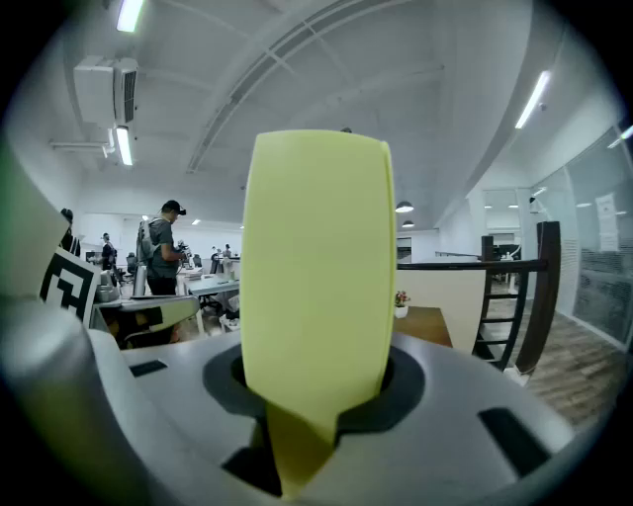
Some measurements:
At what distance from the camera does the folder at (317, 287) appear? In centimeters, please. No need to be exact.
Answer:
6
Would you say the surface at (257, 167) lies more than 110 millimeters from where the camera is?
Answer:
no
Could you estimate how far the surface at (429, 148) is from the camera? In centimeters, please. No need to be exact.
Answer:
247
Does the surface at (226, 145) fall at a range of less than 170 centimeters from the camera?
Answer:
no
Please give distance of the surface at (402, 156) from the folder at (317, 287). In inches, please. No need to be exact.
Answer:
163
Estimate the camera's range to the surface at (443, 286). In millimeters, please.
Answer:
763
